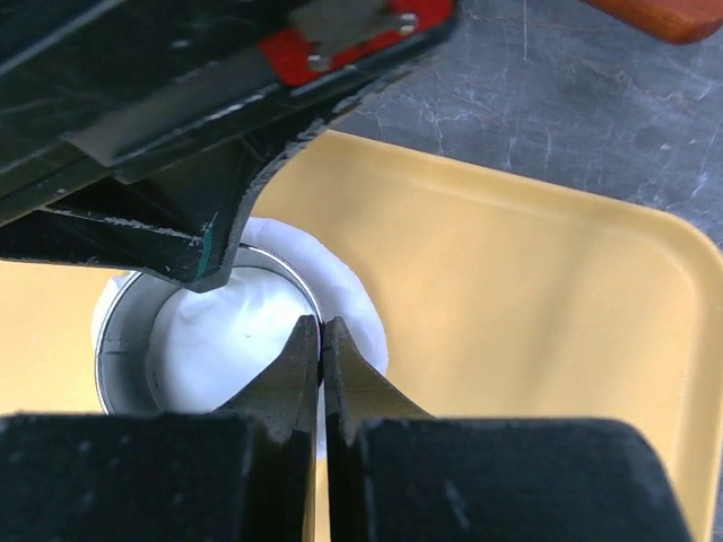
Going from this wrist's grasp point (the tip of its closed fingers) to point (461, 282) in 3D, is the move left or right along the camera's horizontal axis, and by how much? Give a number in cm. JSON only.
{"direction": "right", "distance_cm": 5.1}

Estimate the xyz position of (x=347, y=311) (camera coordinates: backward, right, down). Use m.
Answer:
(-0.171, -0.005, 0.014)

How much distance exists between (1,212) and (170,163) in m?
0.040

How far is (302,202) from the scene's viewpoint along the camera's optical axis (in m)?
0.195

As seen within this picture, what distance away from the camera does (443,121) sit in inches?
8.05

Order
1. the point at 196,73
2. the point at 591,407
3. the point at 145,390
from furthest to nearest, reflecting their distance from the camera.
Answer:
the point at 591,407
the point at 145,390
the point at 196,73

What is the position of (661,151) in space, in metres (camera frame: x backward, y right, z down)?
(-0.208, 0.123, -0.049)

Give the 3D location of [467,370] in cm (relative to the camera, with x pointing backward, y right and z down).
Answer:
(-18.9, 4.0, 3.8)

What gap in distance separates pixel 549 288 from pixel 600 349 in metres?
0.030

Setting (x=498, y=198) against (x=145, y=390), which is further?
(x=498, y=198)

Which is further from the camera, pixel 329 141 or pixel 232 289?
pixel 329 141

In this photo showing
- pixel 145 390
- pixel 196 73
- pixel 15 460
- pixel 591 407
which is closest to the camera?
pixel 15 460

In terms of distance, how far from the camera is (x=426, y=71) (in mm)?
207

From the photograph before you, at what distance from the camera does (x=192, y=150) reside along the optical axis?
64mm

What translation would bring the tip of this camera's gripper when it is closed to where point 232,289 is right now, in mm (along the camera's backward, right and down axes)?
(-23, -34, -11)

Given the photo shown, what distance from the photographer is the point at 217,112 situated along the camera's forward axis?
0.060 m

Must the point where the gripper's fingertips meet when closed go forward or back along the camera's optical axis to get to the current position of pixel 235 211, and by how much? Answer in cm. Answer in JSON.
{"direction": "back", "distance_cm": 3.6}

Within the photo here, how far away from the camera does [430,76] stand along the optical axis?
0.679 ft

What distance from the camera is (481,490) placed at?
0.032m

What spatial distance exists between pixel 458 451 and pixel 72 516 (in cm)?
2.5

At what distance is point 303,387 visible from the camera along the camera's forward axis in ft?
0.295

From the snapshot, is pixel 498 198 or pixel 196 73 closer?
pixel 196 73

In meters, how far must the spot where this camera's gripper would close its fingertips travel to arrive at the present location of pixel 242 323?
0.038

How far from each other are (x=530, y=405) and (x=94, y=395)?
6.51 inches

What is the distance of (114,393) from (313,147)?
0.387ft

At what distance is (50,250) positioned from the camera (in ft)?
0.349

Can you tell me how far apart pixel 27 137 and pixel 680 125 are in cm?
23.6
